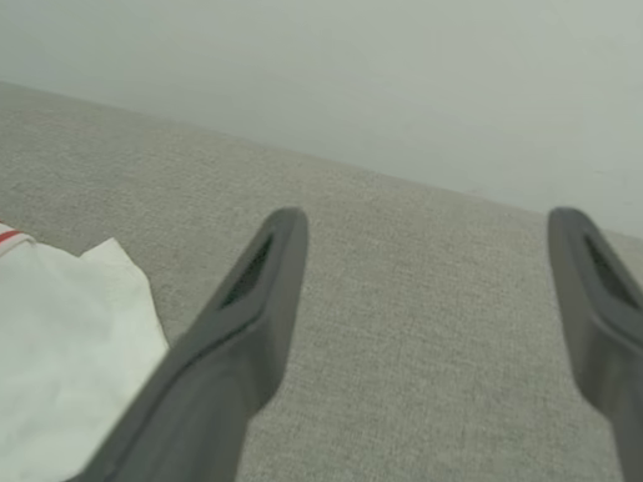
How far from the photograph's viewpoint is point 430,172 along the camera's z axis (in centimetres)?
65.8

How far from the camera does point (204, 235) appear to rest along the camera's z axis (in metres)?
0.358

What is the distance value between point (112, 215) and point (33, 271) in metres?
0.075

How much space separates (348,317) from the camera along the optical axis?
1.021 feet

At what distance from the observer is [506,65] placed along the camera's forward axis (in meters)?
0.571

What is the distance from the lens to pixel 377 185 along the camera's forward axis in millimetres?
447

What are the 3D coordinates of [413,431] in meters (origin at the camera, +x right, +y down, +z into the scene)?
(0.039, 0.080, 0.260)

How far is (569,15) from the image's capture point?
1.728ft

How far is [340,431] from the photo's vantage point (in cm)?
25.8

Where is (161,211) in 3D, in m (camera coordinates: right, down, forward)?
(-0.092, -0.018, 0.374)

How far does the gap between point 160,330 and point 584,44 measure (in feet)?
1.518

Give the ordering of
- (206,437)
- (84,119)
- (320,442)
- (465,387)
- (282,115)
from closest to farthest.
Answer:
1. (206,437)
2. (320,442)
3. (465,387)
4. (84,119)
5. (282,115)

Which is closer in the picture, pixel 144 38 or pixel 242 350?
pixel 242 350

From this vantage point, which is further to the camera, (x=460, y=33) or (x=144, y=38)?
(x=144, y=38)

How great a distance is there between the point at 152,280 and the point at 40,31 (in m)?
0.536

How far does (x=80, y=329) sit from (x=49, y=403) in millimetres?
40

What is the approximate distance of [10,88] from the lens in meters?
0.538

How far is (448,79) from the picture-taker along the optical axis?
0.597 m

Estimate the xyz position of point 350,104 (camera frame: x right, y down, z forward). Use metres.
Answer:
(0.031, -0.148, 0.647)

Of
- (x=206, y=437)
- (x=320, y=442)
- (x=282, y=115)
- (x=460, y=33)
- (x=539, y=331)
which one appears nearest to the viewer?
(x=206, y=437)

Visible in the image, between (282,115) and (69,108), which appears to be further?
(282,115)

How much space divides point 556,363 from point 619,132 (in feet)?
1.201

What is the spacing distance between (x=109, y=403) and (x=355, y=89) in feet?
1.501
